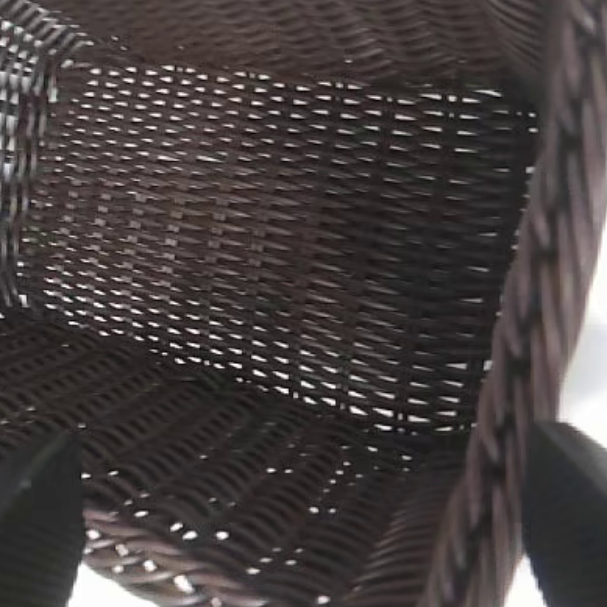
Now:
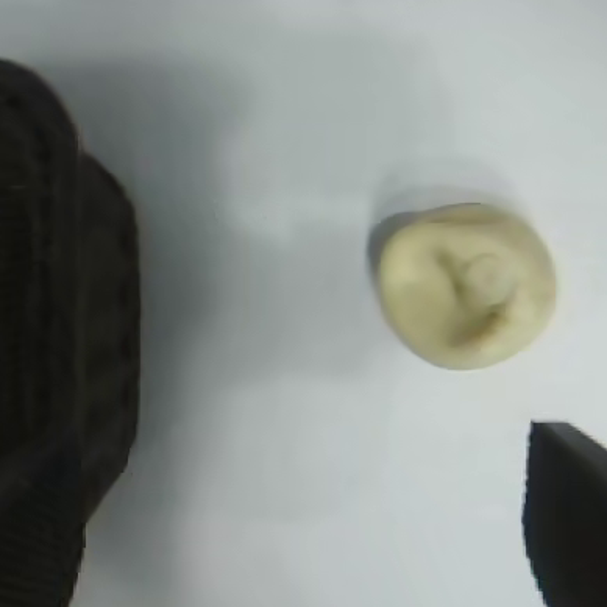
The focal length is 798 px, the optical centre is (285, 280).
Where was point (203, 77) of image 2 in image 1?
out of view
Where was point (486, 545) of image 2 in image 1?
out of view
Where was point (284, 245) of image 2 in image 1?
out of view
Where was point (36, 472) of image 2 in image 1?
on the gripper
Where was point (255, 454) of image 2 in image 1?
out of view
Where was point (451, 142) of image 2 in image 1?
out of view
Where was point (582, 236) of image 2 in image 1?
out of view
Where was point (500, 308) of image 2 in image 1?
out of view
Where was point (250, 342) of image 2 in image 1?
out of view
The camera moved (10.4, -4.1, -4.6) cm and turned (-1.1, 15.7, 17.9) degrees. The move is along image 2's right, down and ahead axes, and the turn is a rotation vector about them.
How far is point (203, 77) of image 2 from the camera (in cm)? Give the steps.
In image 1: out of view, so can't triangulate
Estimated depth ≈ 34.8 cm
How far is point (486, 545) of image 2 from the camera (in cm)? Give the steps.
In image 1: out of view, so can't triangulate
Estimated depth ≈ 30.7 cm
